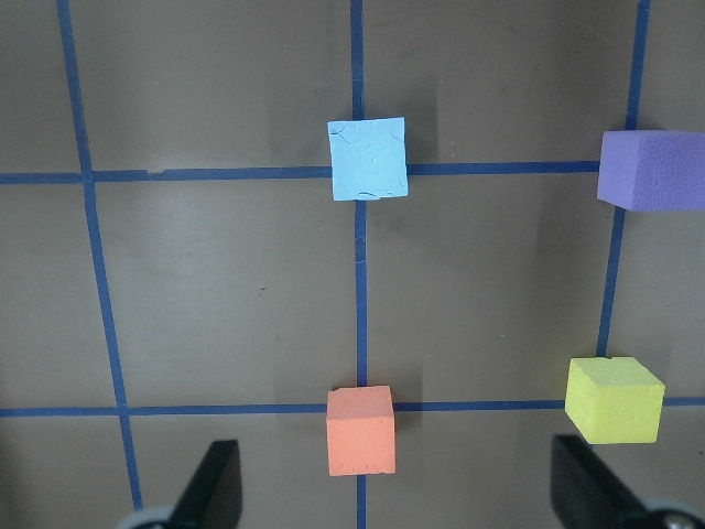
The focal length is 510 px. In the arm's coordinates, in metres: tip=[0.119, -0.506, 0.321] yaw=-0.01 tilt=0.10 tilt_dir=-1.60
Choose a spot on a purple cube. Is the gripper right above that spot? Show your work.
Purple cube: at (652, 170)
Going straight down, the gripper lands at: (368, 253)
Offset right in the picture ≈ 0.218 m
Offset up in the picture ≈ 0.074 m
Picture right, in the arm's axes = (cos(yaw), sin(yaw)) = (cos(-0.01), sin(-0.01)) = (1.000, -0.010)
Picture up, in the arm's axes = (-sin(yaw), cos(yaw)) = (0.010, 1.000)
Move = offset right × picture right + offset up × picture up = 0.218 × (1.000, -0.010) + 0.074 × (0.010, 1.000) = (0.219, 0.072) m
Target = tip + move = (0.119, -0.506) + (0.219, 0.072) = (0.338, -0.434) m
Length of the move = √(0.219² + 0.072²) = 0.231 m
Lined up (within 0.02 m)? 0.231 ≥ 0.02, so no
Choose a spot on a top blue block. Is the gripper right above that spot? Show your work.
Top blue block: at (368, 153)
Going straight down, the gripper lands at: (368, 253)
Offset right in the picture ≈ -0.001 m
Offset up in the picture ≈ 0.091 m
Picture right, in the arm's axes = (cos(yaw), sin(yaw)) = (cos(-0.01), sin(-0.01)) = (1.000, -0.010)
Picture up, in the arm's axes = (-sin(yaw), cos(yaw)) = (0.010, 1.000)
Move = offset right × picture right + offset up × picture up = -0.001 × (1.000, -0.010) + 0.091 × (0.010, 1.000) = (0.000, 0.091) m
Target = tip + move = (0.119, -0.506) + (0.000, 0.091) = (0.119, -0.415) m
Length of the move = √(0.000² + 0.091²) = 0.091 m
Lined up (within 0.02 m)? 0.091 ≥ 0.02, so no
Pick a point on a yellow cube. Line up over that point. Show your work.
Yellow cube: at (613, 396)
Going straight down, the gripper lands at: (368, 253)
Offset right in the picture ≈ 0.212 m
Offset up in the picture ≈ -0.122 m
Picture right, in the arm's axes = (cos(yaw), sin(yaw)) = (cos(-0.01), sin(-0.01)) = (1.000, -0.010)
Picture up, in the arm's axes = (-sin(yaw), cos(yaw)) = (0.010, 1.000)
Move = offset right × picture right + offset up × picture up = 0.212 × (1.000, -0.010) + (-0.122) × (0.010, 1.000) = (0.211, -0.124) m
Target = tip + move = (0.119, -0.506) + (0.211, -0.124) = (0.330, -0.630) m
Length of the move = √(0.211² + (-0.124)²) = 0.245 m
Already lined up (within 0.02 m)? 0.245 ≥ 0.02, so no
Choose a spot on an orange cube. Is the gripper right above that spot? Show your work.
Orange cube: at (360, 413)
Going straight down, the gripper lands at: (368, 253)
Offset right in the picture ≈ -0.010 m
Offset up in the picture ≈ -0.139 m
Picture right, in the arm's axes = (cos(yaw), sin(yaw)) = (cos(-0.01), sin(-0.01)) = (1.000, -0.010)
Picture up, in the arm's axes = (-sin(yaw), cos(yaw)) = (0.010, 1.000)
Move = offset right × picture right + offset up × picture up = -0.010 × (1.000, -0.010) + (-0.139) × (0.010, 1.000) = (-0.011, -0.139) m
Target = tip + move = (0.119, -0.506) + (-0.011, -0.139) = (0.108, -0.645) m
Length of the move = √((-0.011)² + (-0.139)²) = 0.139 m
Lined up (within 0.02 m)? 0.139 ≥ 0.02, so no
